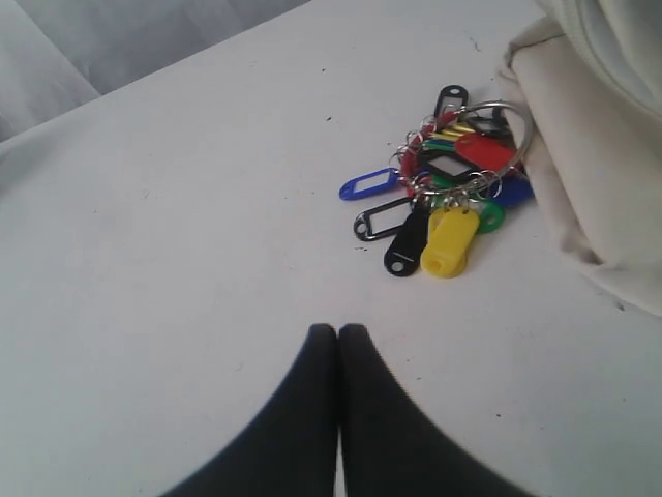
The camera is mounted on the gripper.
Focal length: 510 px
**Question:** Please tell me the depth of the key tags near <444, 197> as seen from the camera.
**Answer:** 30.3 cm

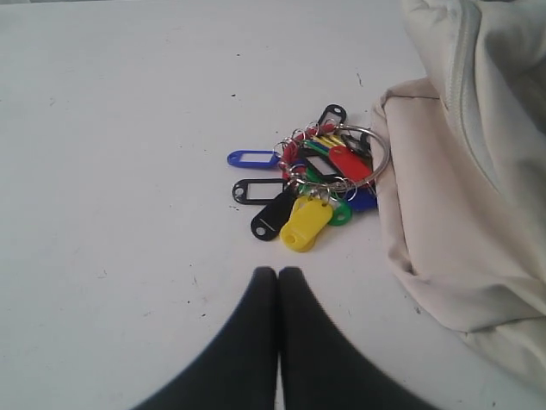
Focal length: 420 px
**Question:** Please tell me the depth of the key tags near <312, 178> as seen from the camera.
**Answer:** 31.9 cm

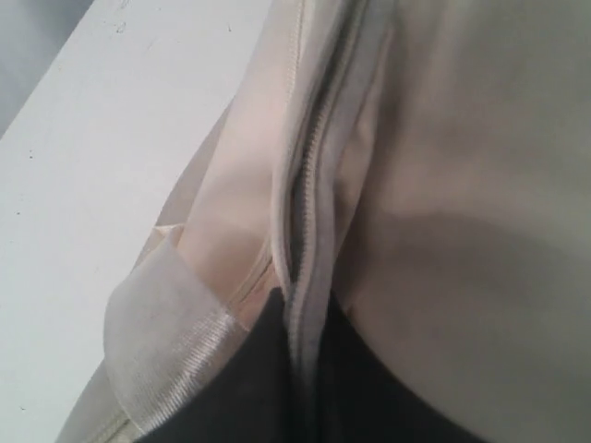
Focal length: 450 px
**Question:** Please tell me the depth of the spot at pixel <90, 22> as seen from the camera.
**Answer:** 36.4 cm

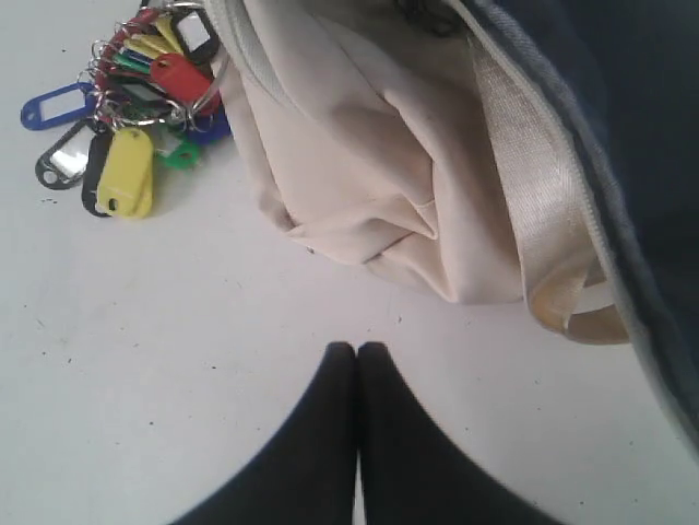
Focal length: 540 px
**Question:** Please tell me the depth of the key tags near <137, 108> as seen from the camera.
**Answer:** 29.6 cm

